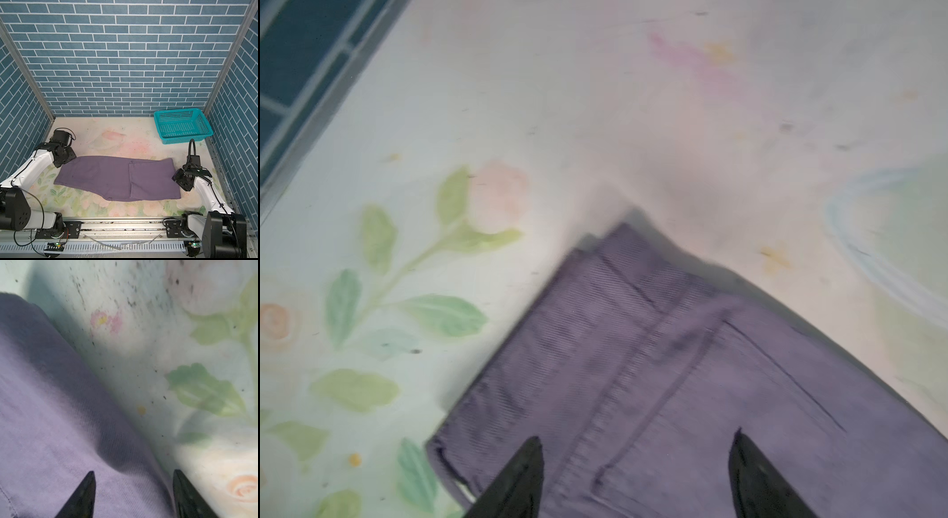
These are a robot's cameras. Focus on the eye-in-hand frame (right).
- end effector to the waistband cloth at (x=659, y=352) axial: 4 inches
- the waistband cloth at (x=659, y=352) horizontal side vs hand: right
